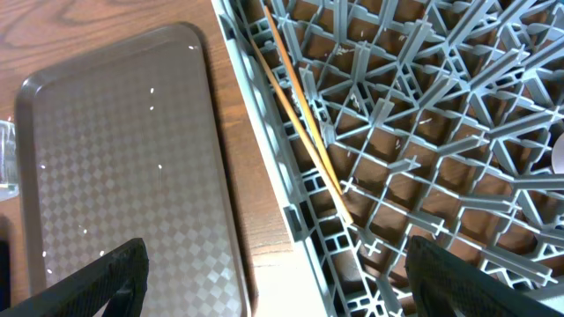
What is the separation between the fingertips and the brown serving tray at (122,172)? Answer in a sentence.
The gap from the gripper tips to the brown serving tray is around 35.5 cm.
